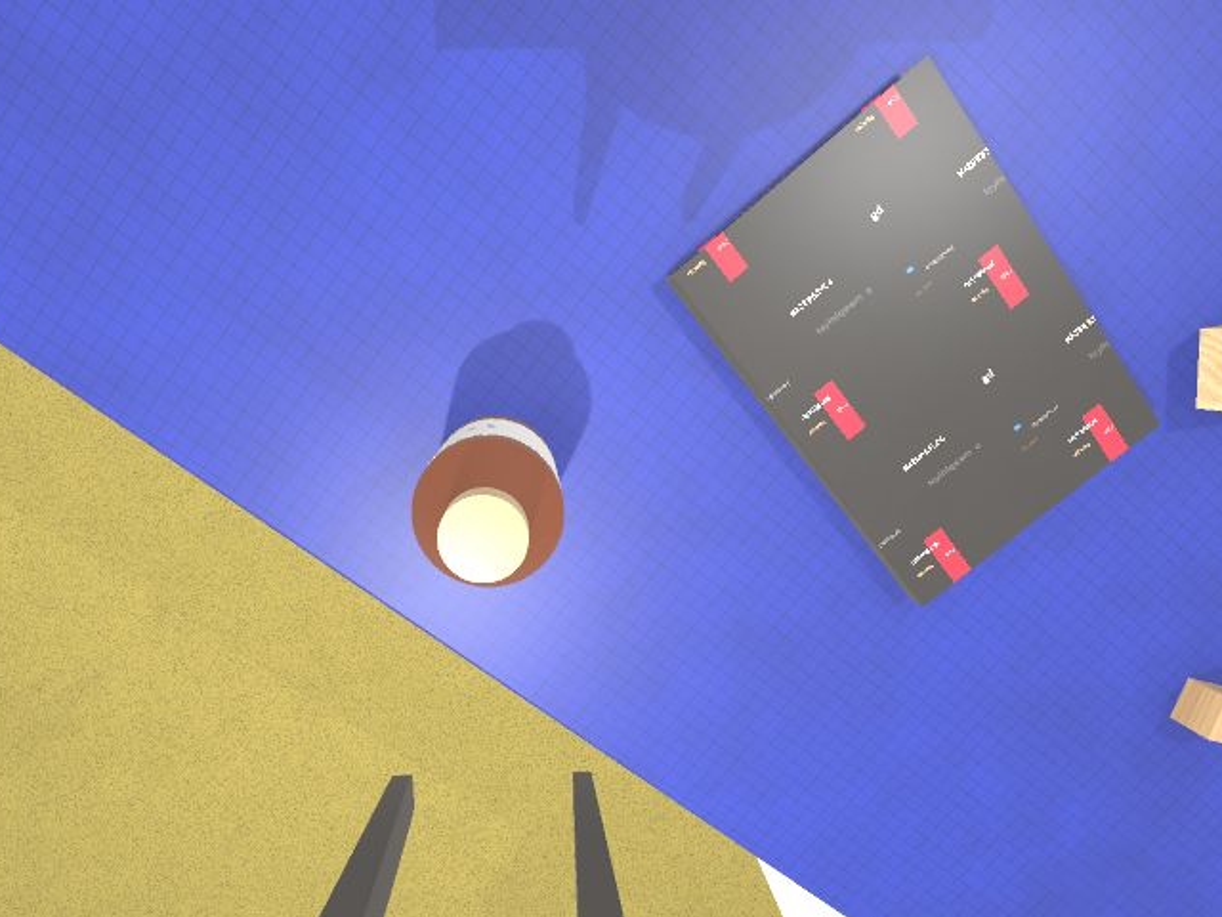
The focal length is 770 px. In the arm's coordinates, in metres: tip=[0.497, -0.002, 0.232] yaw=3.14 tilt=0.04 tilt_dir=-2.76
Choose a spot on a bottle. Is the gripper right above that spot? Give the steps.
Bottle: at (489, 503)
Going straight down, the gripper lands at: (509, 563)
Gap right in the image ≈ -0.005 m
Gap up in the image ≈ 0.026 m
Image right, in the arm's axes = (cos(yaw), sin(yaw)) = (cos(3.14), sin(3.14)) = (-1.000, 0.002)
Image up, in the arm's axes = (-sin(yaw), cos(yaw)) = (-0.002, -1.000)
Move = gap right × image right + gap up × image up = -0.005 × (-1.000, 0.002) + 0.026 × (-0.002, -1.000) = (0.005, -0.026) m
Goal = tip + move = (0.497, -0.002) + (0.005, -0.026) = (0.502, -0.028) m
Distance to move = √(0.005² + (-0.026)²) = 0.026 m
Lined up (within 0.02 m)? 0.026 ≥ 0.02, so no
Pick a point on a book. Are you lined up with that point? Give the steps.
Book: at (915, 337)
Going straight down, the gripper lands at: (509, 563)
Gap right in the image ≈ 0.186 m
Gap up in the image ≈ 0.077 m
Image right, in the arm's axes = (cos(yaw), sin(yaw)) = (cos(3.14), sin(3.14)) = (-1.000, 0.002)
Image up, in the arm's axes = (-sin(yaw), cos(yaw)) = (-0.002, -1.000)
Move = gap right × image right + gap up × image up = 0.186 × (-1.000, 0.002) + 0.077 × (-0.002, -1.000) = (-0.186, -0.077) m
Goal = tip + move = (0.497, -0.002) + (-0.186, -0.077) = (0.311, -0.079) m
Distance to move = √((-0.186)² + (-0.077)²) = 0.201 m
Lined up (within 0.02 m)? 0.201 ≥ 0.02, so no
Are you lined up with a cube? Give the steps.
Cube: at (1217, 713)
Going straight down, the gripper lands at: (509, 563)
Gap right in the image ≈ 0.361 m
Gap up in the image ≈ -0.113 m
Image right, in the arm's axes = (cos(yaw), sin(yaw)) = (cos(3.14), sin(3.14)) = (-1.000, 0.002)
Image up, in the arm's axes = (-sin(yaw), cos(yaw)) = (-0.002, -1.000)
Move = gap right × image right + gap up × image up = 0.361 × (-1.000, 0.002) + (-0.113) × (-0.002, -1.000) = (-0.361, 0.114) m
Goal = tip + move = (0.497, -0.002) + (-0.361, 0.114) = (0.136, 0.112) m
Distance to move = √((-0.361)² + 0.114²) = 0.379 m
Lined up (within 0.02 m)? 0.379 ≥ 0.02, so no
